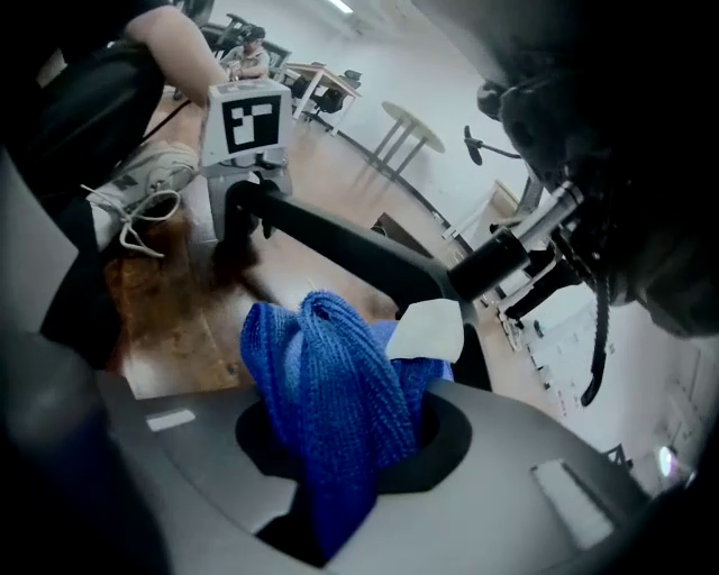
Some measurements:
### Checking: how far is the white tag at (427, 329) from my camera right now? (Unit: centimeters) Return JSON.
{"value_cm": 8.7}

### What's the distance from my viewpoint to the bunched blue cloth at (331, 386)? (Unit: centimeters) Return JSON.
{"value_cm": 6.4}

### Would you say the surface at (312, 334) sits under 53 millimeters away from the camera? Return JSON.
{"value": false}

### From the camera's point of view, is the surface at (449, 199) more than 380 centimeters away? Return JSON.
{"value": false}

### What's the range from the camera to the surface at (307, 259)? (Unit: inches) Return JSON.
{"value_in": 12.3}

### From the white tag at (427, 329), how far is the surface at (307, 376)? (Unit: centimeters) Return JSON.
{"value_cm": 6.5}

